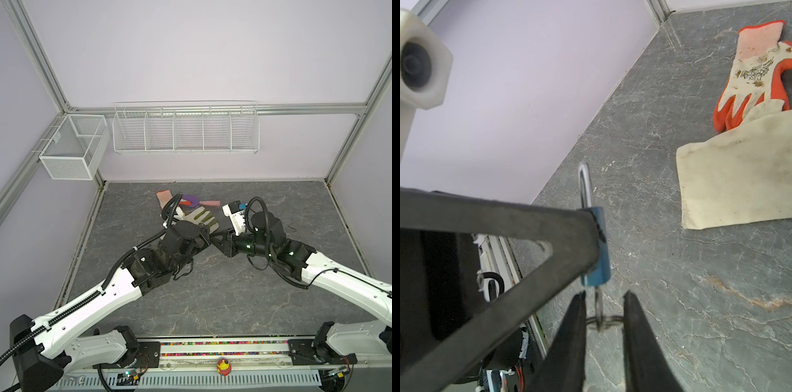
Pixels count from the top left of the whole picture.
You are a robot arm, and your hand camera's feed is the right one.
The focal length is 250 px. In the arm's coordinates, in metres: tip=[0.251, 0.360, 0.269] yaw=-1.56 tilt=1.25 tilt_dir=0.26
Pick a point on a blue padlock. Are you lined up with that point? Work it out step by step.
Blue padlock: pixel (602, 270)
Where the gripper would land if it went straight down: (601, 307)
Gap right in the image ≈ 0.012 m
Gap up in the image ≈ 0.007 m
Image right, in the arm's axes = (cos(yaw), sin(yaw)) = (cos(-1.56), sin(-1.56)) = (0.011, -1.000)
Image up, in the arm's axes = (-sin(yaw), cos(yaw)) = (1.000, 0.011)
Move = gap right × image right + gap up × image up = 0.012 × (0.011, -1.000) + 0.007 × (1.000, 0.011) = (0.007, -0.012) m
Target = tip + move = (0.251, 0.360) + (0.007, -0.012) = (0.258, 0.348) m
Distance to move = √(0.007² + (-0.012)²) = 0.014 m
Lined up (within 0.02 m)? 0.014 < 0.02, so yes
